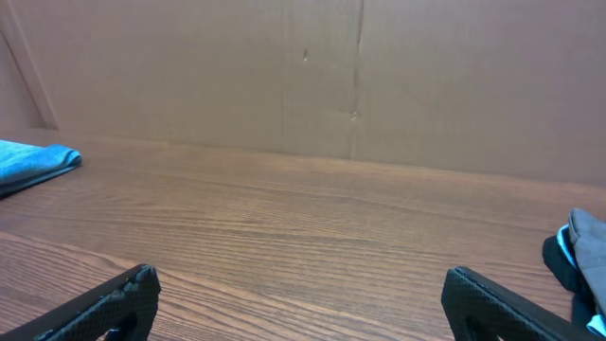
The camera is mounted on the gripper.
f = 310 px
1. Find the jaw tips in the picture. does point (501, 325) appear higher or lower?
lower
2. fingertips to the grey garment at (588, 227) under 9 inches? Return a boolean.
false
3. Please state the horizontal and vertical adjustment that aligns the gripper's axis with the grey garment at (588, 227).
right by 12.6 inches, then down by 5.1 inches
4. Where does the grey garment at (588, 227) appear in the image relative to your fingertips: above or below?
above
